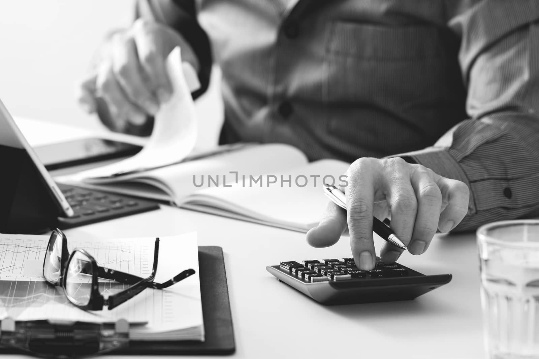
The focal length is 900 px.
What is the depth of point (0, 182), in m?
0.950
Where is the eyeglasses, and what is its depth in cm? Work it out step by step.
Position in the image: (88, 275)
Opposite edges: (43, 266), (193, 274)
Size in pixels = √((193 - 43)² + (274 - 266)²) = 150 px
True size ≈ 13.0 cm
Distance = focal length · true size / size in pixels = 900 · 13.0 / 150 = 78.0 cm
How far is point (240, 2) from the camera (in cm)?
142.0
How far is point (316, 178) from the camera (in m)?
1.147
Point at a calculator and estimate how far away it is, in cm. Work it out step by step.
Position in the image: (355, 281)
Opposite edges: (266, 268), (447, 282)
Size in pixels = √((447 - 266)² + (282 - 268)²) = 182 px
True size ≈ 16.0 cm
Distance = focal length · true size / size in pixels = 900 · 16.0 / 182 = 79.1 cm
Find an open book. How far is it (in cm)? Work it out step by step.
Position in the image: (238, 184)
Opposite edges: (59, 180), (344, 182)
Size in pixels = √((344 - 59)² + (182 - 180)²) = 285 px
True size ≈ 35.6 cm
Distance = focal length · true size / size in pixels = 900 · 35.6 / 285 = 112.4 cm
